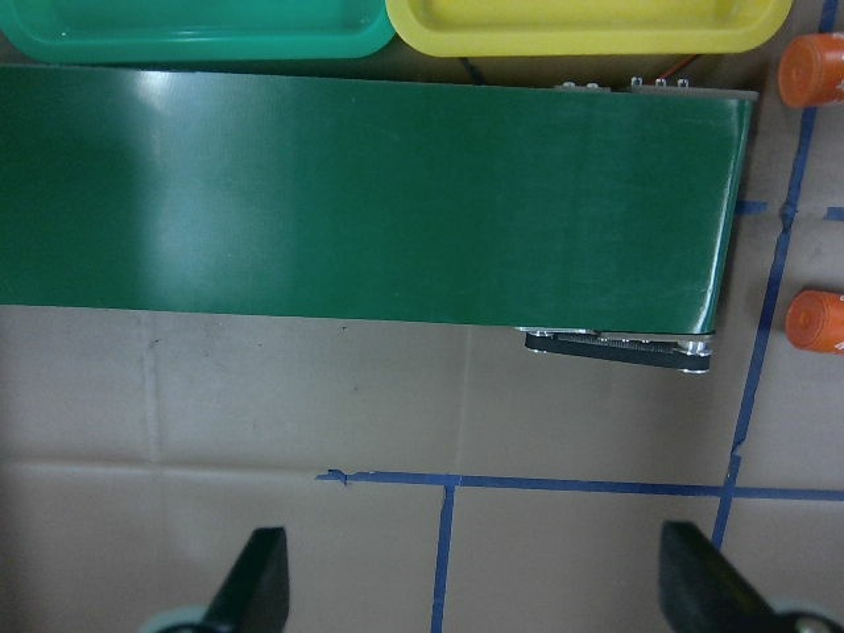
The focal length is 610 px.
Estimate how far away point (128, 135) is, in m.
0.36
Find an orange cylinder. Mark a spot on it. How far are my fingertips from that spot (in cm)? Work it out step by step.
Where the fingertips would meet: pixel (471, 541), depth ≈ 16.0 cm
Orange cylinder: pixel (813, 58), depth ≈ 39.6 cm
Forward = object depth - fingertip depth = 39.6 - 16.0 = 23.6 cm
Right of the fingertips ≈ 24.0 cm
Down from the fingertips ≈ -22.6 cm
Distance = √(forward² + right² + down²) = √(23.6² + 24.0² + (-22.6)²) = 40.5 cm
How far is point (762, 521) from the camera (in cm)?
53.0
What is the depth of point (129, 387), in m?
0.49
